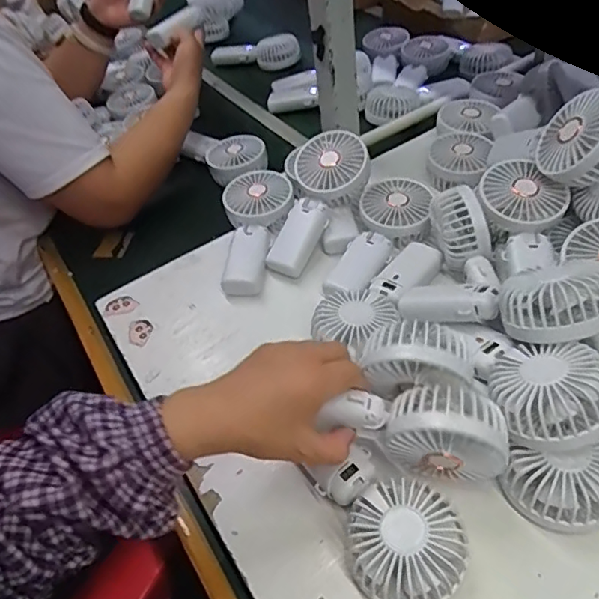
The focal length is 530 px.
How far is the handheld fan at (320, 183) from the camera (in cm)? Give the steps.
Edges: (340, 129), (298, 278)
Real size ≈ 18.2 cm
Size in the image = √((340 − 298)² + (278 − 129)²) = 155 px
Depth = focal length × real size ÷ size in the image = 530 × 18.2 ÷ 155 = 62.2 cm
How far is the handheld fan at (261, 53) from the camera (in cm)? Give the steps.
Edges: (213, 65), (299, 46)
Real size ≈ 18.2 cm
Size in the image = √((299 − 213)² + (65 − 46)²) = 88 px
Depth = focal length × real size ÷ size in the image = 530 × 18.2 ÷ 88 = 109.6 cm
